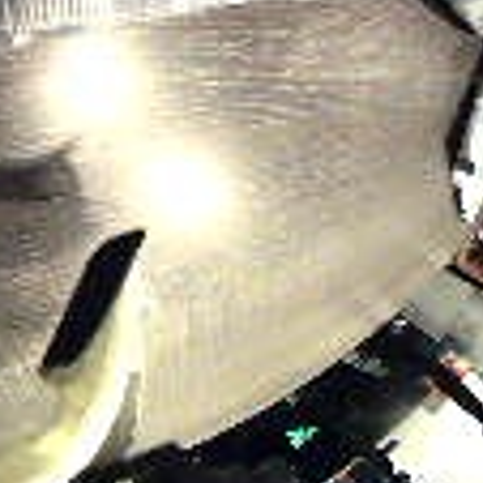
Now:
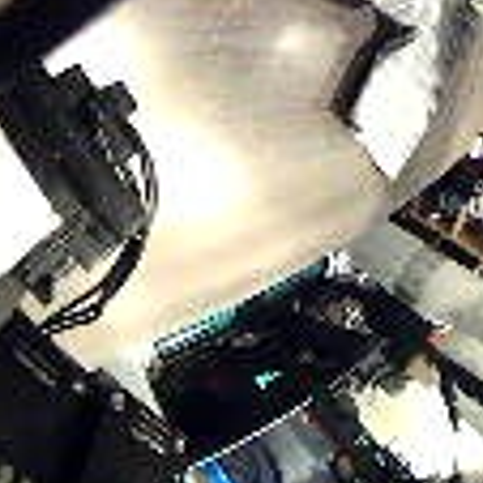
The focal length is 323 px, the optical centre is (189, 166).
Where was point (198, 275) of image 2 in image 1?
[277, 365]
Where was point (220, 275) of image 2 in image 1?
[298, 359]
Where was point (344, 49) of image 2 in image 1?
[456, 80]
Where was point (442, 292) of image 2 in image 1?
out of view
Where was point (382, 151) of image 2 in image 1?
[465, 196]
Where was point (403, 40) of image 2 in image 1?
out of view
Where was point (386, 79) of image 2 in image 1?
out of view
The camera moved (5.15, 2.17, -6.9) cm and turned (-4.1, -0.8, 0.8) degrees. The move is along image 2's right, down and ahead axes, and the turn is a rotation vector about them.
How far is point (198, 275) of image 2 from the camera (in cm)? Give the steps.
Same point in image 1: (277, 365)
Lens distortion: too large to triangulate
Depth ≈ 25.6 cm
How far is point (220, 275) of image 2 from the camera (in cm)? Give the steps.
Same point in image 1: (298, 359)
Lens distortion: too large to triangulate
Depth ≈ 26.8 cm
